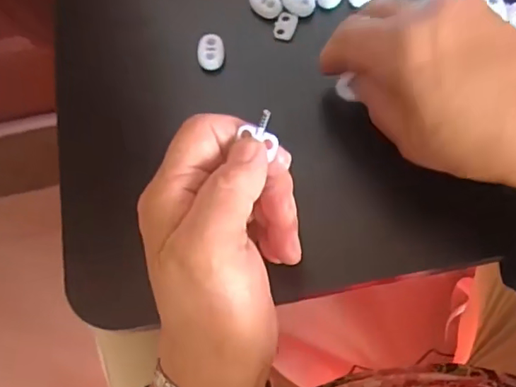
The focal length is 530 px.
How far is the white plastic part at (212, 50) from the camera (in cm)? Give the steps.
Edge pixels: (211, 33), (211, 72)
Actual size ~ 2.3 cm
Size in pixels = 72 - 33 = 39 px
Distance = focal length * actual size / size in pixels = 530 * 2.3 / 39 = 31.3 cm
